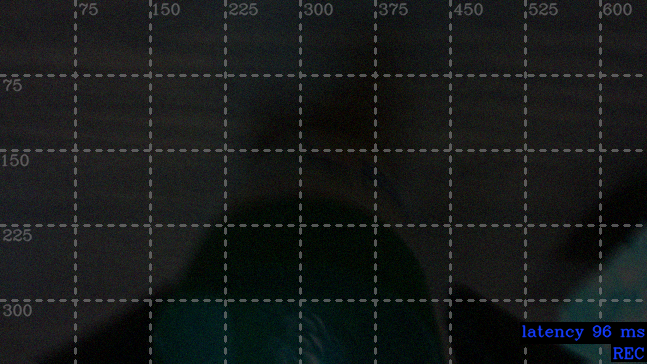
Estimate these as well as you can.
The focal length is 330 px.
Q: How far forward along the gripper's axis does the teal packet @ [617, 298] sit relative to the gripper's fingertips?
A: 2.4 centimetres
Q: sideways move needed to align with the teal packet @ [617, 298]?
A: Right: 11.4 centimetres
